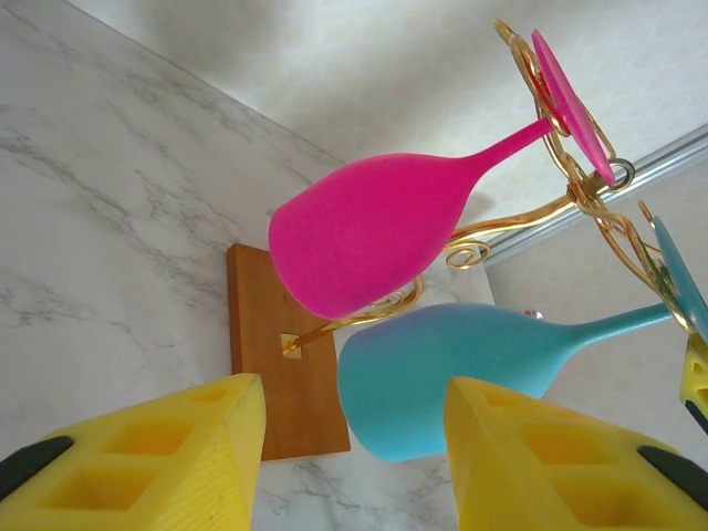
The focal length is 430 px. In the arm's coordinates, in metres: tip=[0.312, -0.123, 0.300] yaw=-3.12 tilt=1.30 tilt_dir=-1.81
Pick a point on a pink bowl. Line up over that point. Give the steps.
Pink bowl: pixel (370, 233)
Going straight down, the gripper lands at: (24, 526)
Offset right in the picture ≈ 0.055 m
Offset up in the picture ≈ 0.117 m
Picture right, in the arm's axes = (cos(yaw), sin(yaw)) = (cos(-3.12), sin(-3.12)) = (-1.000, -0.022)
Picture up, in the arm's axes = (-sin(yaw), cos(yaw)) = (0.022, -1.000)
Move = offset right × picture right + offset up × picture up = 0.055 × (-1.000, -0.022) + 0.117 × (0.022, -1.000) = (-0.052, -0.118) m
Goal = tip + move = (0.312, -0.123) + (-0.052, -0.118) = (0.260, -0.241) m
Distance to move = √((-0.052)² + (-0.118)²) = 0.129 m
Already lined up (within 0.02 m)? 0.129 ≥ 0.02, so no
